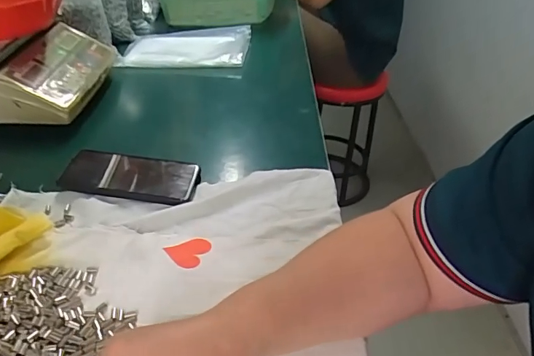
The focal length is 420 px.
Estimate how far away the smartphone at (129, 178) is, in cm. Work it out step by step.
Opposite edges: (64, 169), (196, 186)
Actual span across the line of sight ≈ 16.2 cm
Span in the image = √((196 - 64)² + (186 - 169)²) = 133 px
Depth = focal length · actual span / span in the image = 420 · 16.2 / 133 = 51.2 cm
